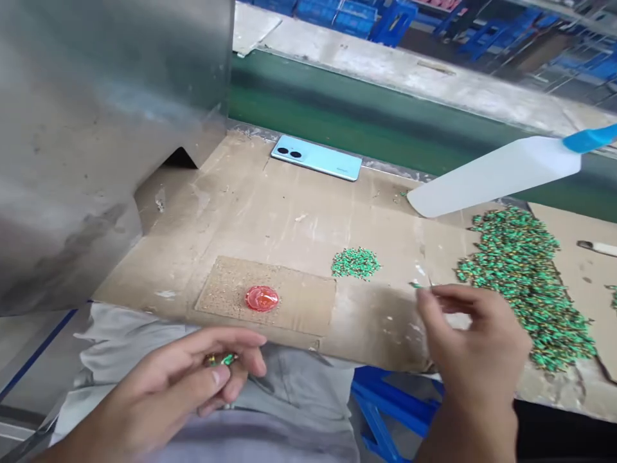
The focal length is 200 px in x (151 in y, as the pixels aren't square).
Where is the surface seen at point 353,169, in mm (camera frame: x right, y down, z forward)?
(75, -148, 397)

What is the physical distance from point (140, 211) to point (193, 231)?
8.1 cm

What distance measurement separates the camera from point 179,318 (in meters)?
0.192

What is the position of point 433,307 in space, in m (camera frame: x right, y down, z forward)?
(0.123, 0.104, 0.249)

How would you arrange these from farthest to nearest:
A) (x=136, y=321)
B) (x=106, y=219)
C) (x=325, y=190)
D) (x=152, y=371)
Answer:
(x=325, y=190), (x=136, y=321), (x=106, y=219), (x=152, y=371)

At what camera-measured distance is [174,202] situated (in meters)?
0.247

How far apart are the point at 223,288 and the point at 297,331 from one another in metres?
0.107

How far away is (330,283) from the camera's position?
281 mm

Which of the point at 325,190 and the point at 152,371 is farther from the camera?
the point at 325,190

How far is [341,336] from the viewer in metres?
0.255

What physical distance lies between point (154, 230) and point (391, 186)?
413mm

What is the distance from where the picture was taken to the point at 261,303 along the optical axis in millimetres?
202

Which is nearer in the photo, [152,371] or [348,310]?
[152,371]

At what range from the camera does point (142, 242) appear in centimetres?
20.8

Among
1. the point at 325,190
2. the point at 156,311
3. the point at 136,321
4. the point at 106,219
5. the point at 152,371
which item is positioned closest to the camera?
the point at 152,371

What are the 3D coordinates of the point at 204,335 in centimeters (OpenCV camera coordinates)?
(-8.1, 10.9, 14.2)

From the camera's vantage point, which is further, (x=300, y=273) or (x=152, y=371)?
(x=300, y=273)

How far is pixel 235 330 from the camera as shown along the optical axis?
15.0 centimetres

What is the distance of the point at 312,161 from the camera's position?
0.370 meters

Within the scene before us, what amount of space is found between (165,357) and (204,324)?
0.086m

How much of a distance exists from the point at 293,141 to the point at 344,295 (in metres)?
0.352

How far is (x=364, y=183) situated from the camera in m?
0.404

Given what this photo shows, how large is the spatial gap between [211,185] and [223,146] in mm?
108
